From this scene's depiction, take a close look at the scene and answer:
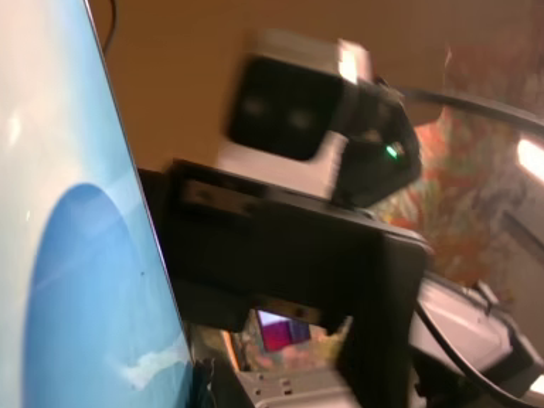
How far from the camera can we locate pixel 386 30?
749 millimetres

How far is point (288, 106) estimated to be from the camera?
171 mm

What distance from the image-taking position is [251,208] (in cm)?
19.1

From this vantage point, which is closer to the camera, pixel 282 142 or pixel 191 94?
pixel 282 142

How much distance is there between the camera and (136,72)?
2.236 ft

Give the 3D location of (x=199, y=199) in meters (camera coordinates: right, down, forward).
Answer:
(-0.031, -0.002, 0.188)

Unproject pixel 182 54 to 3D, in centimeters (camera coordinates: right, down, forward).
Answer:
(-13.8, -22.8, 68.4)

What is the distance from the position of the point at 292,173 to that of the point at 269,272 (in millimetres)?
43

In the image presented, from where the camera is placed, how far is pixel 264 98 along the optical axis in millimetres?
169

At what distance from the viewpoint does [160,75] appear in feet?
2.27

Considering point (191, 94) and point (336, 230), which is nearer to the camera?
point (336, 230)

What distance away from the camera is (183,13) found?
0.66m

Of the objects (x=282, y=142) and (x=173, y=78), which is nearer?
(x=282, y=142)

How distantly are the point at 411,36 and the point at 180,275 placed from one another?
692 mm

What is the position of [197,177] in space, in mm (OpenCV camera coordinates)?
(-31, -11, 187)

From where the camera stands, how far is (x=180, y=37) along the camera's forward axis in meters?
0.67

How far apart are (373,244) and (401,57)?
661 mm

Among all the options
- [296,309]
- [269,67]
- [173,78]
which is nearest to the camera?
[269,67]

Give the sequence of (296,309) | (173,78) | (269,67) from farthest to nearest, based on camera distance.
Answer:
(173,78) → (296,309) → (269,67)

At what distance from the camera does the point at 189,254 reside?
0.19 m

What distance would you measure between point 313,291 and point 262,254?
0.090ft

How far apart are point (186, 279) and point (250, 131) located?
2.77 inches

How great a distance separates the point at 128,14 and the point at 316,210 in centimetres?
57.8
